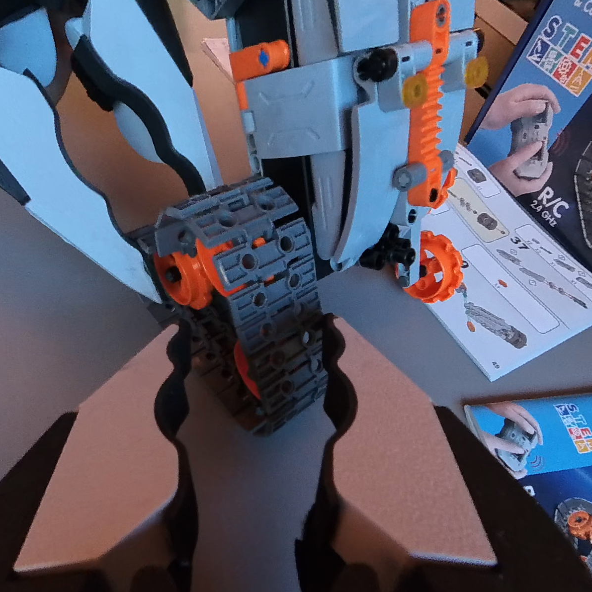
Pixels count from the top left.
Checking: how far is the point at <85, 404> from my camera right now?
A: 5.4 cm
B: 8.7 cm
Answer: B
Checking: how far is the point at <226, 364> from my camera right now?
A: 16.6 cm
B: 9.8 cm
Answer: A
Checking: how far is the point at <567, 13> from my camera right now?
A: 28.0 cm
B: 57.8 cm
Answer: A
